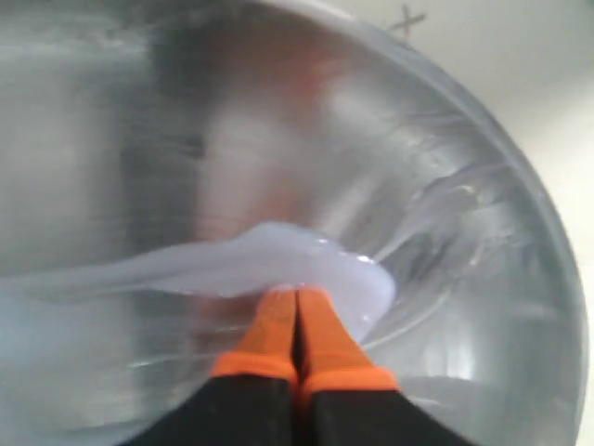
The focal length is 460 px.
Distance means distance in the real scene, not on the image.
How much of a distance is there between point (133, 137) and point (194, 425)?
0.209 ft

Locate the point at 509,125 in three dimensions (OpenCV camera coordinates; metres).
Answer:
(0.059, -0.021, 0.126)

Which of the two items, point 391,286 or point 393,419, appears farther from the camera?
point 391,286

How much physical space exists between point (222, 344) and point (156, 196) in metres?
0.045

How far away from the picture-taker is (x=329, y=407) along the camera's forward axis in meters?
0.068

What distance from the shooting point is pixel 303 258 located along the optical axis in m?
0.121

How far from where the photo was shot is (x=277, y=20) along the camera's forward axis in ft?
0.323

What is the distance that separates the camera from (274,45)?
0.330ft

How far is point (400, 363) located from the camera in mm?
140

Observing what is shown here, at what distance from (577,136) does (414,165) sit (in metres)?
0.053

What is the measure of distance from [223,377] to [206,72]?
0.062 metres

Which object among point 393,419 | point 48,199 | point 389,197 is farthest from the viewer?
point 389,197

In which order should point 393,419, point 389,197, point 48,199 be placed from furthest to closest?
1. point 389,197
2. point 48,199
3. point 393,419

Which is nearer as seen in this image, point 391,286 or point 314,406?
point 314,406

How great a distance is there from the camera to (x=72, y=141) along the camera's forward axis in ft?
0.324

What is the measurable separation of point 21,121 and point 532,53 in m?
0.124

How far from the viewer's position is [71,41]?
0.090 meters

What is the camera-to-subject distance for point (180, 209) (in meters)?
0.109

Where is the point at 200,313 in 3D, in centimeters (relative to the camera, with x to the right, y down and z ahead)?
(-2.5, 2.9, 11.9)

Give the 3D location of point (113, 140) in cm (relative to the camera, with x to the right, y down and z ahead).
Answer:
(-4.0, -1.3, 10.1)

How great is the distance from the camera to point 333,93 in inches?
4.25

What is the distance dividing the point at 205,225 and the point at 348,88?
0.048 metres

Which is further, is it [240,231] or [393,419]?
[240,231]
